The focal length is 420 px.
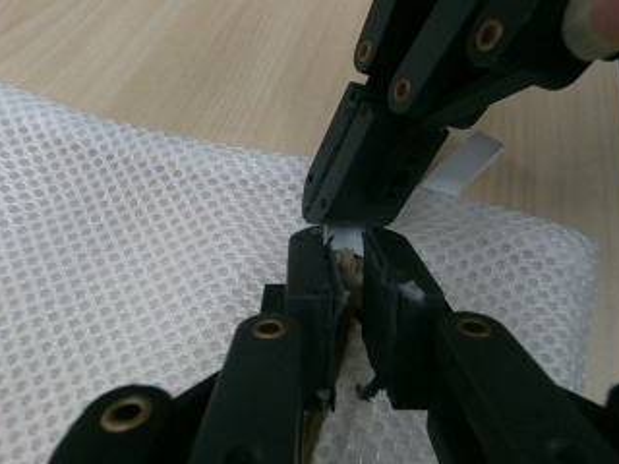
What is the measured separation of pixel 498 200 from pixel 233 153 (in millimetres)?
90

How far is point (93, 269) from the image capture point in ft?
0.377

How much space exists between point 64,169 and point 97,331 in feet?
0.188

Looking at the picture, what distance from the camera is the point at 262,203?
12.6 centimetres

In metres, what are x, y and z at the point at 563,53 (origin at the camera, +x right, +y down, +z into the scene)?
(0.040, -0.028, 0.066)

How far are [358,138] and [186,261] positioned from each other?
5.8cm

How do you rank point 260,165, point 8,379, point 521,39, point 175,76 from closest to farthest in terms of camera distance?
point 521,39 → point 8,379 → point 260,165 → point 175,76

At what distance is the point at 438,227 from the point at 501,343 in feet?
0.212

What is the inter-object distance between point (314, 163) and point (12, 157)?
97mm

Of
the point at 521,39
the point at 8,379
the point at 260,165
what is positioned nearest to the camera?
the point at 521,39

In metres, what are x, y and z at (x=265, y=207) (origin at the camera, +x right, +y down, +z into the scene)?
(-0.013, -0.007, 0.125)

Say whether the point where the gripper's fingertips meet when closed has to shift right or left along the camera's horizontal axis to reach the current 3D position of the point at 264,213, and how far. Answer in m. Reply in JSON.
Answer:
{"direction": "left", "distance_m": 0.024}

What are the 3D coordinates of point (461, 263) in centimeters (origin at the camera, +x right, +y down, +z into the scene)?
(4.2, 0.9, 11.5)

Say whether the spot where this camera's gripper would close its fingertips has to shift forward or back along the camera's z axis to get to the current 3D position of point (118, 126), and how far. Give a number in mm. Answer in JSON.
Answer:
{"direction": "forward", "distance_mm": 28}

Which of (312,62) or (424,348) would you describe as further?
(312,62)

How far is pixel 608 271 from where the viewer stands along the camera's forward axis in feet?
0.428

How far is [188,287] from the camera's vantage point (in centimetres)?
11.3

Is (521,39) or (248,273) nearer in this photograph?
(521,39)

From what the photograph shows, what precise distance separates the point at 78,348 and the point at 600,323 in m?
0.143

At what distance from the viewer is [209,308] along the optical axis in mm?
110

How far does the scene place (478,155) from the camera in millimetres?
131

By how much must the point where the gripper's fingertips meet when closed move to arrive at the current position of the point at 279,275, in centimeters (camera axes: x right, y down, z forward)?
(-1.9, 0.5, 0.0)

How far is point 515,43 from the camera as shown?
0.063m

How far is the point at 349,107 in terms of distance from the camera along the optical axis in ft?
0.334

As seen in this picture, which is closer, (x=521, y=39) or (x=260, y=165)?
(x=521, y=39)

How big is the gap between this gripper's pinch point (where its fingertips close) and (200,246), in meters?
0.042

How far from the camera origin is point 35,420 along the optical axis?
9.5 cm
